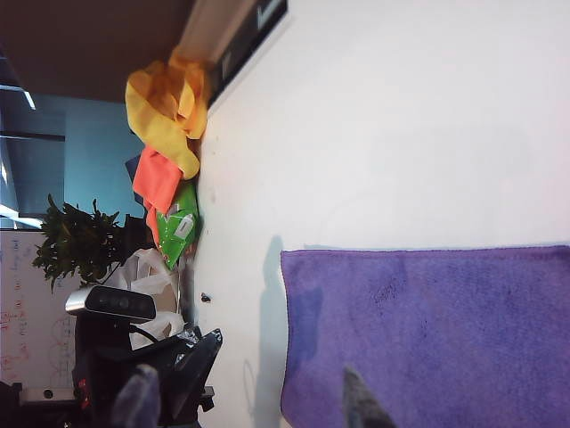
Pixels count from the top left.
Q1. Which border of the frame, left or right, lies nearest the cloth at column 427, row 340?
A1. Right

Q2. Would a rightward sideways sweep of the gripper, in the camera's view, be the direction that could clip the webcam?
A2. No

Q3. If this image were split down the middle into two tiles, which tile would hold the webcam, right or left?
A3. Left

